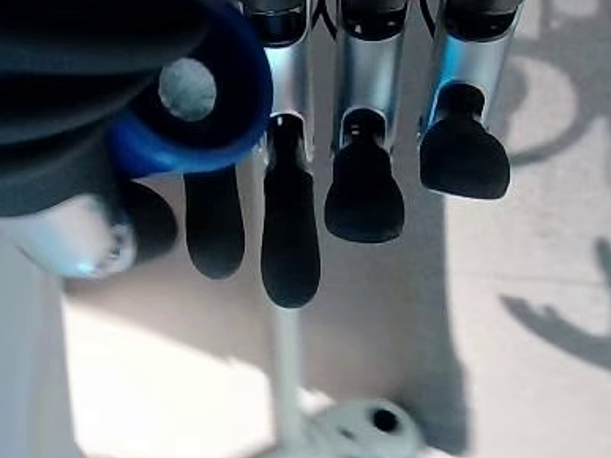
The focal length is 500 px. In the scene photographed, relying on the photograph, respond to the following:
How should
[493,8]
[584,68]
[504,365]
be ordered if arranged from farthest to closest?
[504,365]
[584,68]
[493,8]

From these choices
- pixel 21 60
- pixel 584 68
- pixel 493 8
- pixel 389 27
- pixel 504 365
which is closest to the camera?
pixel 21 60

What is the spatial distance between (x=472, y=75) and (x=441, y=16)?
1.8 centimetres

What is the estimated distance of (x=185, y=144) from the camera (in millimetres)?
82

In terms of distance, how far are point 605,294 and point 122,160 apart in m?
0.489

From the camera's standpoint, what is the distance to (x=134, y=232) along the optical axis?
91 millimetres

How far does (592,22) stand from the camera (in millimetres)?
434

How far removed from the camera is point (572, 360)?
0.478 m

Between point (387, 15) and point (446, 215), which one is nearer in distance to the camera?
point (387, 15)

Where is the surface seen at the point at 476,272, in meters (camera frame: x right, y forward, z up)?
(0.179, 0.522, -0.046)

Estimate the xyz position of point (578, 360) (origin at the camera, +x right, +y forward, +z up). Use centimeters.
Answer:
(26.1, 47.5, -12.6)

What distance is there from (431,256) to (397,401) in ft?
0.616

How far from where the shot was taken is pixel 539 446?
505 mm

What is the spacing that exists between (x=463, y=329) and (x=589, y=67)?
277 millimetres

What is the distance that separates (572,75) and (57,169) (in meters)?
0.485

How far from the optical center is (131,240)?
91 millimetres

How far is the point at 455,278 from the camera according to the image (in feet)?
1.755

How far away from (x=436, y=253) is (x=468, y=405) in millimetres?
170

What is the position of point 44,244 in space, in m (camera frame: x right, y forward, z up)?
(-0.042, 0.081, -0.002)

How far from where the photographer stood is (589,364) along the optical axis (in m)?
0.469

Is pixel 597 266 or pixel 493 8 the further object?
pixel 597 266

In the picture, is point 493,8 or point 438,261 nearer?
point 493,8

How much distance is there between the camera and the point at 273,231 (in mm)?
128
